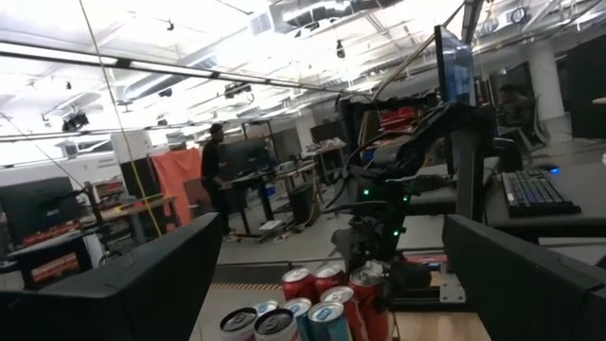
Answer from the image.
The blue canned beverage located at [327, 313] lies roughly 365 millimetres from the fingertips.
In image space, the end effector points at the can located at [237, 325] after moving down.
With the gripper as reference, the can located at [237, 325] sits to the left.
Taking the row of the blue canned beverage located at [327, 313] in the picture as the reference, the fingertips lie above it.
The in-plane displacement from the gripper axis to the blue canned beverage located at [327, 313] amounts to 19 millimetres to the right and 275 millimetres down.
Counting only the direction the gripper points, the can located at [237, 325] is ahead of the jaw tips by 227 millimetres.
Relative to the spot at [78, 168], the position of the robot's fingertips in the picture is lower.
